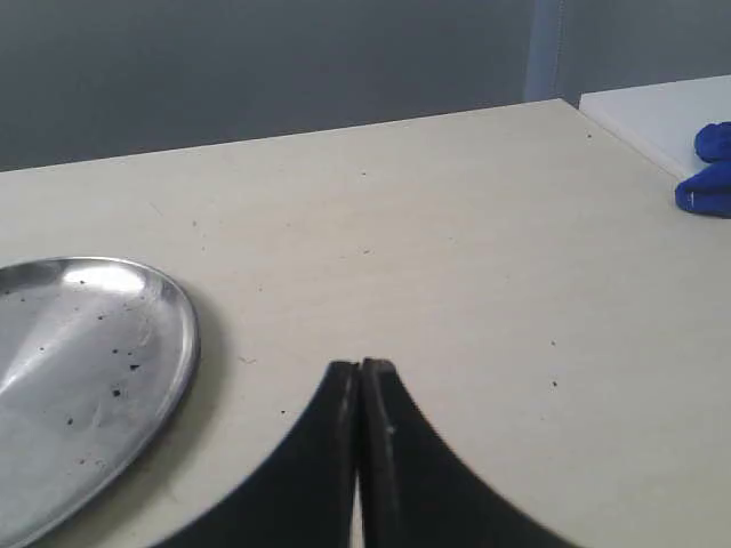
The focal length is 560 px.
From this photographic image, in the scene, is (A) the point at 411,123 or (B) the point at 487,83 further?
(B) the point at 487,83

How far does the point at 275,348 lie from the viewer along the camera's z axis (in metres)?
0.37

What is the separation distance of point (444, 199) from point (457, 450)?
0.27 meters

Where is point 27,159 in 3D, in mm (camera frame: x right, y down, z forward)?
(-547, -148, 927)

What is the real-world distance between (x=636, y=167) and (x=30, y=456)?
535 mm

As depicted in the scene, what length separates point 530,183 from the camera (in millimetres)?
530

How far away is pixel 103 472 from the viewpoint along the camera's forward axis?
0.983 feet

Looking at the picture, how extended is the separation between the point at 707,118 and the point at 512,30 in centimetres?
46.8

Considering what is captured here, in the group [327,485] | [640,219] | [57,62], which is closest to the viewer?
[327,485]

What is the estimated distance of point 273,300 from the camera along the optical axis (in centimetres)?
41.5

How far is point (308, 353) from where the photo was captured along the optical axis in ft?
1.21

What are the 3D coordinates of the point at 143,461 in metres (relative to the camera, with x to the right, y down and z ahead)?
(-0.121, 0.116, 0.312)

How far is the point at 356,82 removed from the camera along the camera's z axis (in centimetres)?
97.6

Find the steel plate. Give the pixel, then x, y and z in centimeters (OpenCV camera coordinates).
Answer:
(81,364), at (-18.5, 7.5, 37.2)

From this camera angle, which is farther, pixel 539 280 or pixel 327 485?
pixel 539 280

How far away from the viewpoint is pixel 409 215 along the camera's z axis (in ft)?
1.64

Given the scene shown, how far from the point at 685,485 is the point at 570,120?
451mm

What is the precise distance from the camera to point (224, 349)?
0.38m
